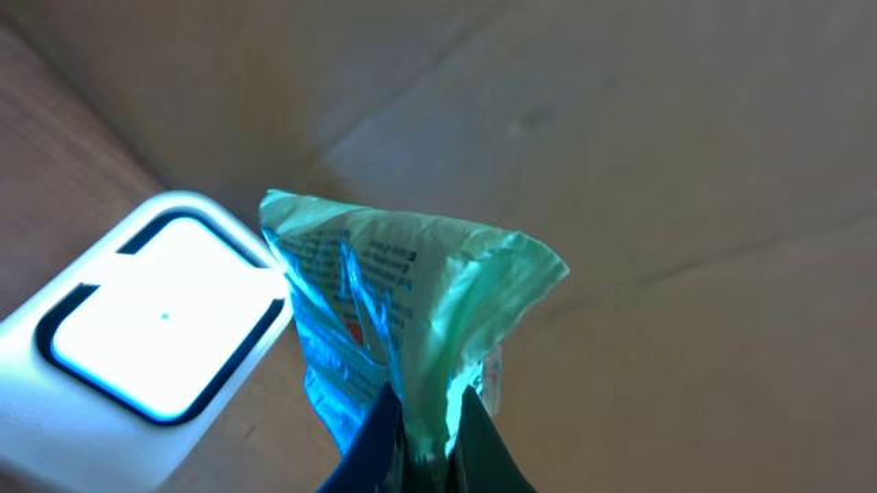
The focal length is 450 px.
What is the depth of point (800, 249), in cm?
18.0
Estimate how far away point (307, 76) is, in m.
0.223
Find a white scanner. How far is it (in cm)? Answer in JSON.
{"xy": [151, 322], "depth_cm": 19.1}
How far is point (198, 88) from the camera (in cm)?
25.3
